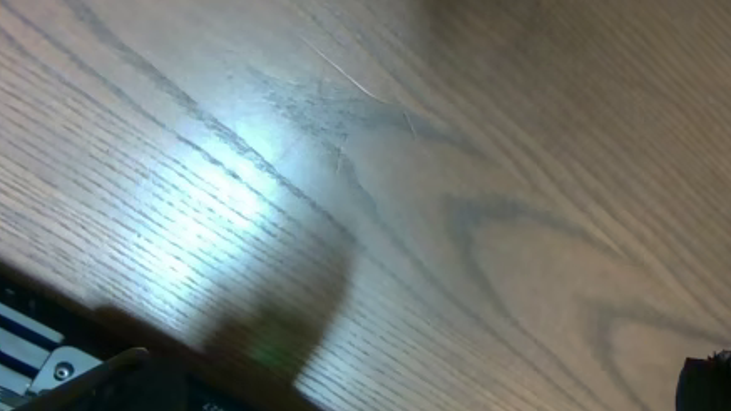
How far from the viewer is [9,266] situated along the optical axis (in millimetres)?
317

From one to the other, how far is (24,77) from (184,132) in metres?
0.08

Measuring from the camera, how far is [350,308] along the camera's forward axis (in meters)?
0.32

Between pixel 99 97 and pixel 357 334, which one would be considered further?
pixel 357 334

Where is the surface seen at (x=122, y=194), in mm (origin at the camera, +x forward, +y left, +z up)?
(302, 125, 6)

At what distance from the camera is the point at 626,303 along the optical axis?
314 mm

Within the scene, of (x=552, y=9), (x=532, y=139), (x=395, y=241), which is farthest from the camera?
(x=395, y=241)

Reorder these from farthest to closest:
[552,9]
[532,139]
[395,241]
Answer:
[395,241] → [532,139] → [552,9]

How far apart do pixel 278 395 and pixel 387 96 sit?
0.632ft

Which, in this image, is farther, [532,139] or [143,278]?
[143,278]

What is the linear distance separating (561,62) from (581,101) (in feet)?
0.08

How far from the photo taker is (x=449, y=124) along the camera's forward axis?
0.930 feet

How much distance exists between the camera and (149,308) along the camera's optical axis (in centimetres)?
32.3

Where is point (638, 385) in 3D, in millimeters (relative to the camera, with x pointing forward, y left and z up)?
(333, -176, -117)

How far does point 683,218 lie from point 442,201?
5.61 inches

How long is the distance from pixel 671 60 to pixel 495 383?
21.6cm

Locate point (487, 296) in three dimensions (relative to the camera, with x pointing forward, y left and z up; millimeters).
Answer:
(315, -73, -54)

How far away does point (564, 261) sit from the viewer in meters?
0.31

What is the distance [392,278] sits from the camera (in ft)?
1.03

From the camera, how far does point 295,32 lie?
272 mm

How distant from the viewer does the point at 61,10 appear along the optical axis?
0.27m

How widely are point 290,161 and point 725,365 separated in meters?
0.24

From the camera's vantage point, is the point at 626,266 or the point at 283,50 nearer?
the point at 283,50
